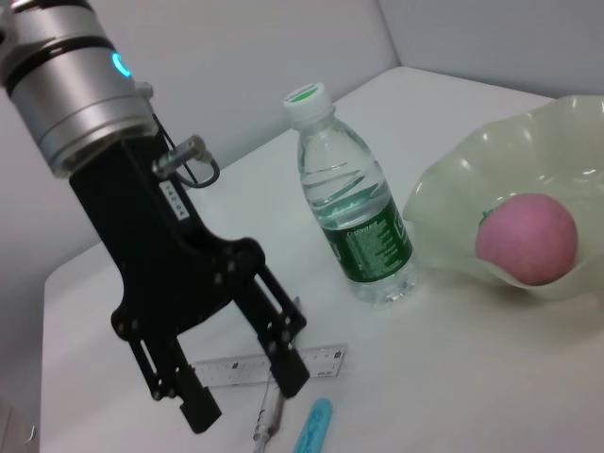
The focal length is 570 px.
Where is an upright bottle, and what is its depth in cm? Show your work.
Position in the image: (353, 211)
Edge pixels: (296, 89), (400, 296)
Span in the image = √((400 − 296)² + (296 − 89)²) = 232 px
True span ≈ 17.9 cm
Depth = focal length × true span / span in the image = 570 × 17.9 / 232 = 44.0 cm
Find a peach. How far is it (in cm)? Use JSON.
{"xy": [527, 239], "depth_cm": 37.3}
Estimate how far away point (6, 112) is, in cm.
72.1
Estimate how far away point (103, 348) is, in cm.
57.8
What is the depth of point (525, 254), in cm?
37.4
